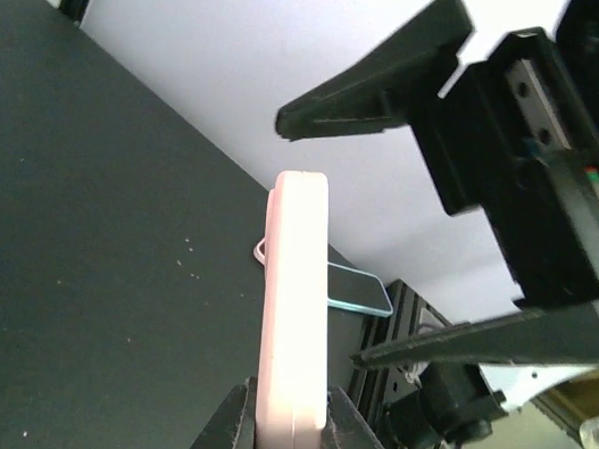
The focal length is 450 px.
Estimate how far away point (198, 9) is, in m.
0.69
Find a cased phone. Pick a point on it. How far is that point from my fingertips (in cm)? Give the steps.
Where the fingertips would meet: at (289, 408), depth ≈ 9.6 cm
Cased phone: at (292, 358), depth ≈ 7.7 cm
Ahead = object depth - fingertip depth = 7.7 - 9.6 = -1.9 cm
Right of the fingertips ≈ 0.1 cm
Down from the fingertips ≈ -1.5 cm
Distance = √(ahead² + right² + down²) = √((-1.9)² + 0.1² + (-1.5)²) = 2.4 cm
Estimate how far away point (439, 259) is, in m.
0.77
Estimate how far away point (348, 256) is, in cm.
81.7
